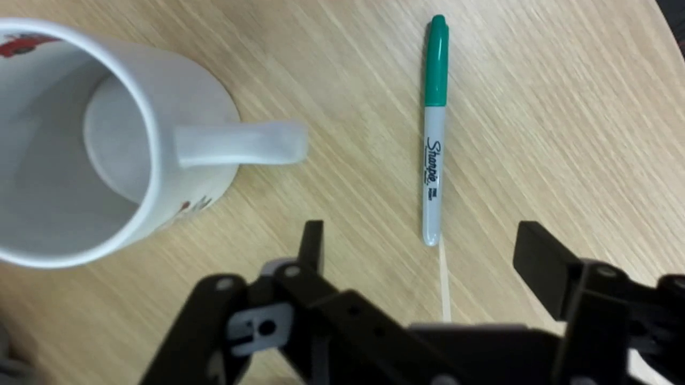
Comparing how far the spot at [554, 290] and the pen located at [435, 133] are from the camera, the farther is the pen located at [435, 133].
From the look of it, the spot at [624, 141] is 246 mm from the camera.
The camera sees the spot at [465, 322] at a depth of 266 mm.
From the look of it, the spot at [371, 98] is 238 mm from the camera.
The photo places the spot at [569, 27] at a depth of 233 mm.
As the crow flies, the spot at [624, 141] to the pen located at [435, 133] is 121 mm.
